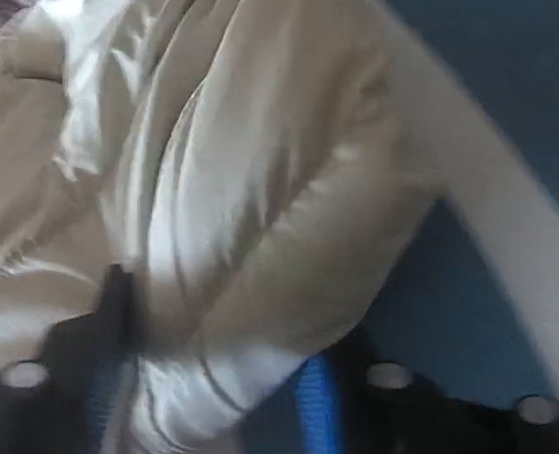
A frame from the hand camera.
Prompt: I'm wondering how far pixel (124,328) is from pixel (509,98). Measure in m. Answer in a sentence.
Response: I'd say 0.150m.

Prompt: Which is closer to the camera if you compare pixel (439,296) and pixel (414,54)? Tell me briefly.
Response: Should be pixel (439,296).

Prompt: So how far away from us is pixel (509,98) in this picture, in m? Answer in a sentence.
Response: I'd estimate 0.167m.

Prompt: Estimate how far pixel (523,281) lies from pixel (414,54) in the physical scene. Measure in m. Answer in a sentence.
Response: The distance is about 0.105m.

